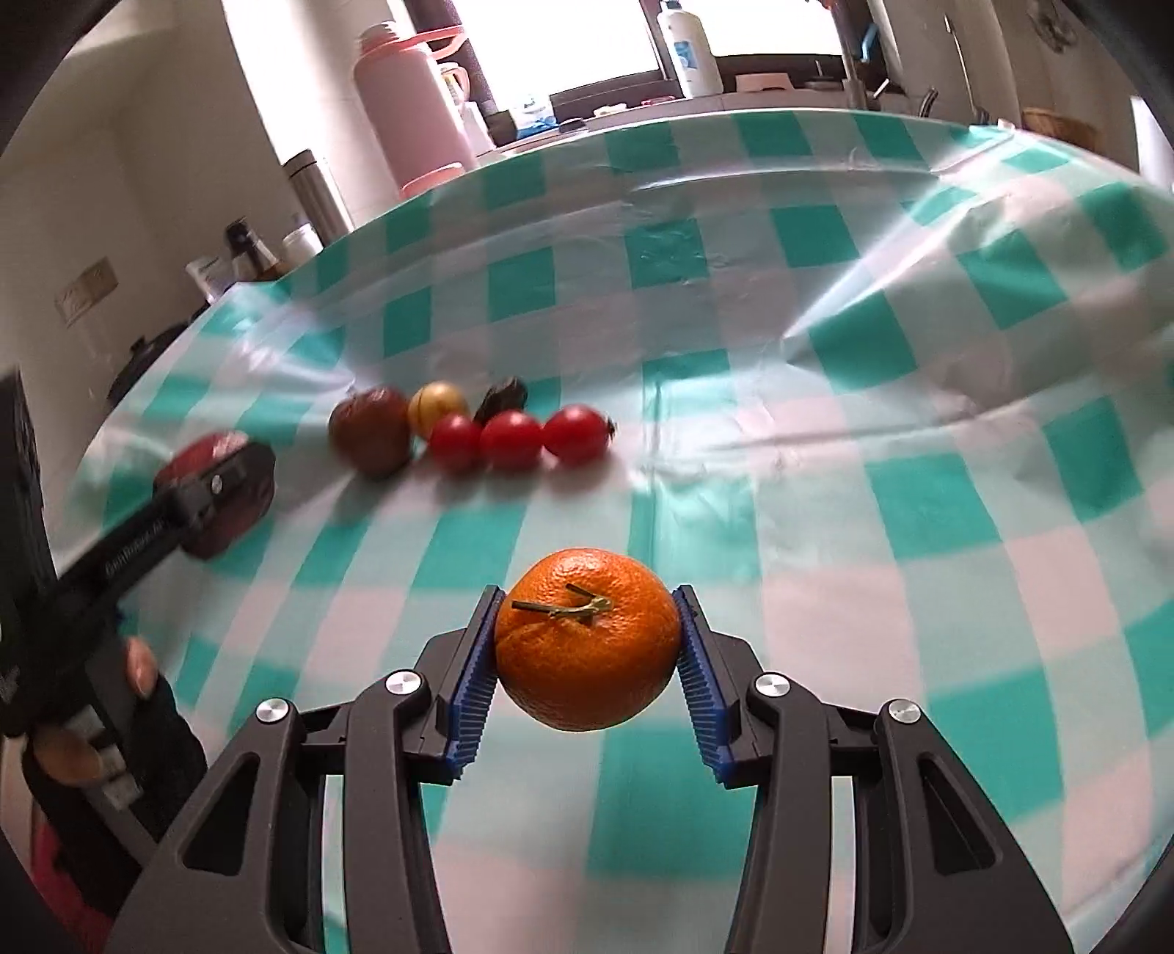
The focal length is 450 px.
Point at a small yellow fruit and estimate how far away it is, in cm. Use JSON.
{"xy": [439, 406], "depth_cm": 28.1}
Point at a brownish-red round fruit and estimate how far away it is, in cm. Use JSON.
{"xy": [371, 434], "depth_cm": 27.5}
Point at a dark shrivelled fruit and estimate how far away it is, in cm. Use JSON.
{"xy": [503, 397], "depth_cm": 27.6}
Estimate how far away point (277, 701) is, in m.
0.064
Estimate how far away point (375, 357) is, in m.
0.366
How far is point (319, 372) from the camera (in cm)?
35.2
